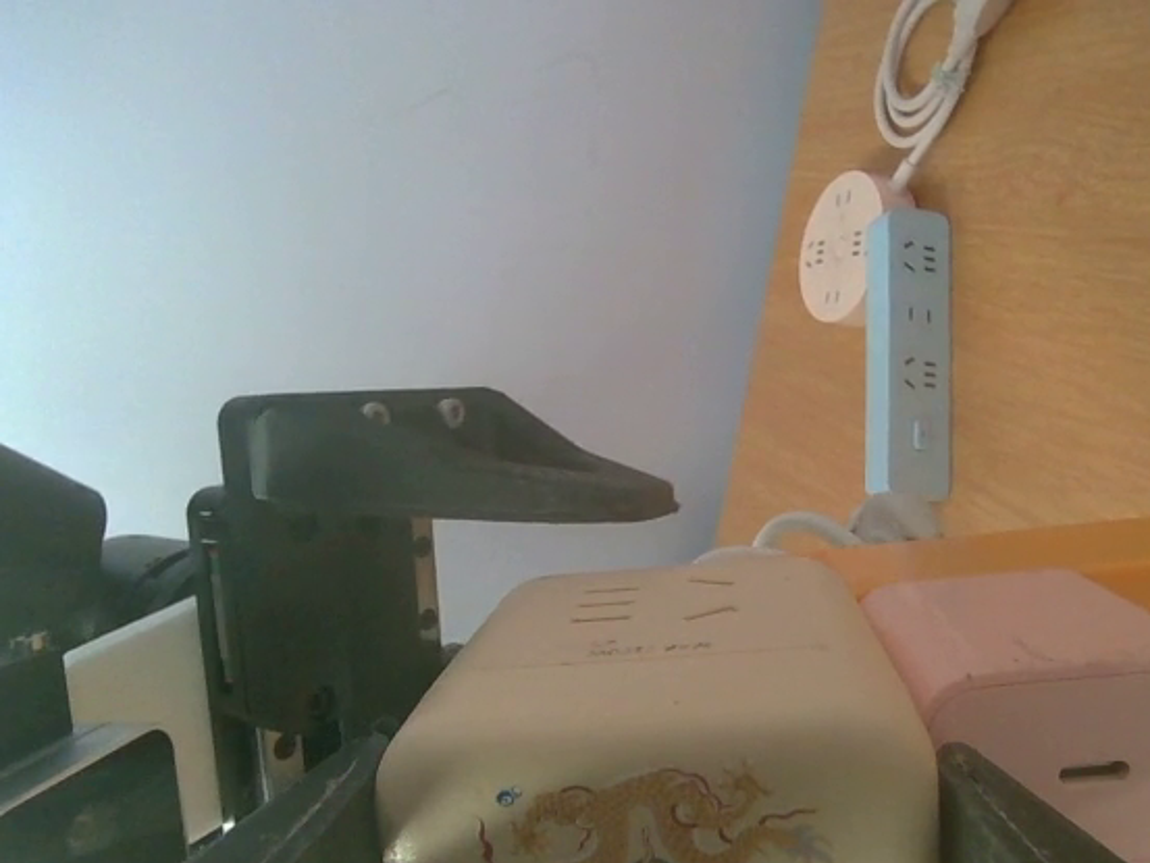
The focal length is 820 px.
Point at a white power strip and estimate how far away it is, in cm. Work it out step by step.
Position in the image: (907, 302)
Opposite edges: (868, 354), (949, 354)
Size in pixels = 949 - 868 = 81 px
Actual size ≈ 4.8 cm
Depth = focal length · actual size / size in pixels = 820 · 4.8 / 81 = 48.6 cm
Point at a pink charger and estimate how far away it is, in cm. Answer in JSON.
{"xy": [1144, 728], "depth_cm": 9.2}
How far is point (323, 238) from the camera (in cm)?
64.2
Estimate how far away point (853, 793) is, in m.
0.076
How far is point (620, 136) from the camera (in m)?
0.686
